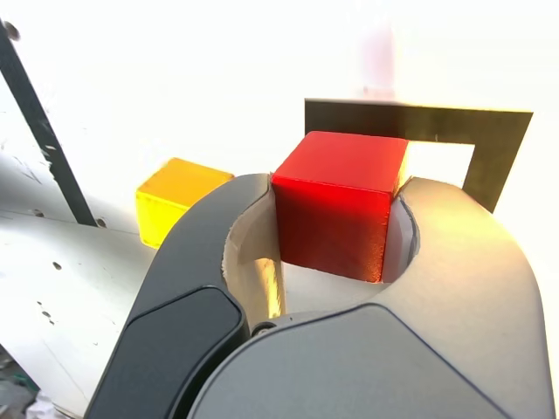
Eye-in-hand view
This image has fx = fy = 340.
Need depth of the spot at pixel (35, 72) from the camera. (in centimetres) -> 20.2 centimetres
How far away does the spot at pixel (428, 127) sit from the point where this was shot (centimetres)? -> 15.6 centimetres
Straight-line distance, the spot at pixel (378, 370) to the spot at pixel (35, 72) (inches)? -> 9.6 inches
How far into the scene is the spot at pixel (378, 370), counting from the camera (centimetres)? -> 5.3 centimetres
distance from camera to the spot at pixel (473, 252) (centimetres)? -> 7.1 centimetres
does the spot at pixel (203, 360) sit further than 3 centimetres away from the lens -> yep
